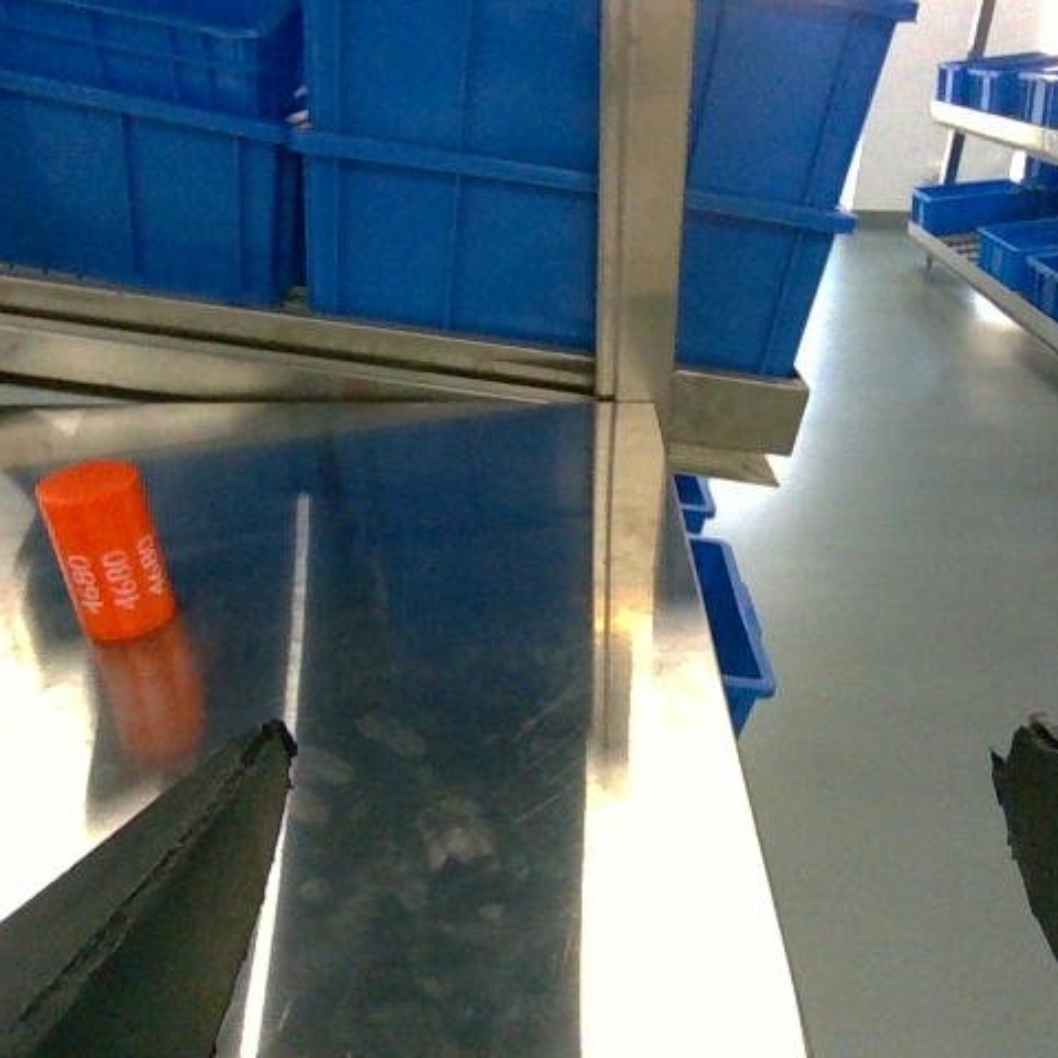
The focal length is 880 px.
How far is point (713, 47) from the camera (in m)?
0.675
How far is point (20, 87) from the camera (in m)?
0.741
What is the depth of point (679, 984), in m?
0.295
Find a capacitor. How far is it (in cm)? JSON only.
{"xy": [109, 552], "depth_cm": 43.3}
